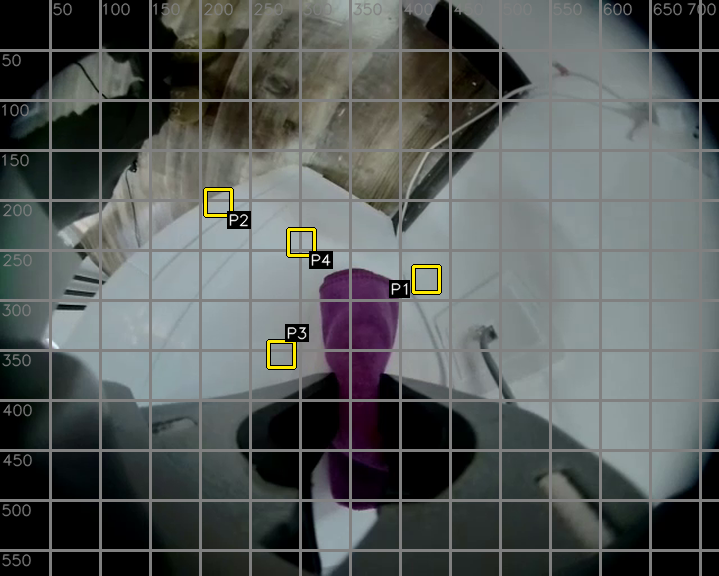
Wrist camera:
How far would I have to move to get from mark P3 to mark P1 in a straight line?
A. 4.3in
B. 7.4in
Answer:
B.
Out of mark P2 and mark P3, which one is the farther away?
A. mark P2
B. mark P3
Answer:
A.
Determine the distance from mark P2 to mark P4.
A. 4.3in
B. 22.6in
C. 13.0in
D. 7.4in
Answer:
A.
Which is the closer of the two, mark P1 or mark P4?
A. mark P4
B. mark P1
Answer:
A.
